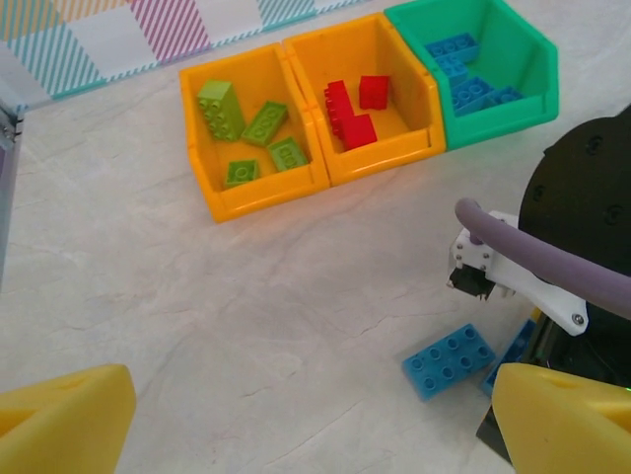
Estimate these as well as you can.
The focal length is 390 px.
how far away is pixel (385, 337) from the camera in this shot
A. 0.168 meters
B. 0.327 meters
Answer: B
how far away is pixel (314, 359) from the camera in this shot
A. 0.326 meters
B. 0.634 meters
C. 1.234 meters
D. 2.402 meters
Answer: A
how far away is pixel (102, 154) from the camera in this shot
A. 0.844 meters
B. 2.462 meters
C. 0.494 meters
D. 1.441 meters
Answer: C
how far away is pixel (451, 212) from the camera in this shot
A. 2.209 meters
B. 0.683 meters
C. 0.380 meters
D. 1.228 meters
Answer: C
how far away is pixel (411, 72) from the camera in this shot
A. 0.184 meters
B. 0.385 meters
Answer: B
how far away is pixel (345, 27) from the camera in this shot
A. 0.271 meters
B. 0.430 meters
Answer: B
